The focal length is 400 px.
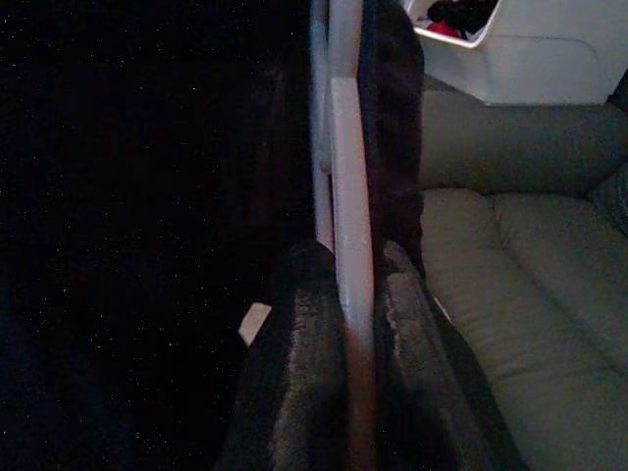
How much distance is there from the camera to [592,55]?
73.8 cm

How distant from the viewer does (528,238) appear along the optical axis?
700 millimetres

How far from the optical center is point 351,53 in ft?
0.275

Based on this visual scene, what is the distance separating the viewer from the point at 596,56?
29.18 inches

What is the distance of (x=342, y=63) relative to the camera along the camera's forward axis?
84mm

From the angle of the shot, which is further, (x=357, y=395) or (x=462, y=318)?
(x=462, y=318)

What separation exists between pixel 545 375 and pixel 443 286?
0.173 metres

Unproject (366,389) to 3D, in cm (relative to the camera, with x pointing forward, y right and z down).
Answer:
(6.7, 0.9, 2.6)

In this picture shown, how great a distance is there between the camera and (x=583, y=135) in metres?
0.776

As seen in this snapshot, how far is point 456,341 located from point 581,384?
0.527 meters

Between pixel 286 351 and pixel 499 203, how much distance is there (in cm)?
80.8

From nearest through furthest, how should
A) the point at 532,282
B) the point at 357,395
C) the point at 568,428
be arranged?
the point at 357,395, the point at 568,428, the point at 532,282

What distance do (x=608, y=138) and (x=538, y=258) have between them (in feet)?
1.100

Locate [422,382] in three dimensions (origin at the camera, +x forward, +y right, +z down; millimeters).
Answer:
(57, 16, 22)

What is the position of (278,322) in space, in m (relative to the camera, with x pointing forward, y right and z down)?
(0.065, -0.006, 0.015)

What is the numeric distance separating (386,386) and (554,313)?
61.4 centimetres

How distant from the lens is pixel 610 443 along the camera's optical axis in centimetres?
41.5

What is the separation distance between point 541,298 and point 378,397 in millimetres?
620

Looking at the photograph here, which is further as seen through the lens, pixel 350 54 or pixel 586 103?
pixel 586 103

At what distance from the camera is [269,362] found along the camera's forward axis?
0.198 ft

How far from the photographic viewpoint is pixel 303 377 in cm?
5.7

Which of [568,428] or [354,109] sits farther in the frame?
[568,428]

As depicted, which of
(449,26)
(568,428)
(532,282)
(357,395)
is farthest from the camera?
(449,26)
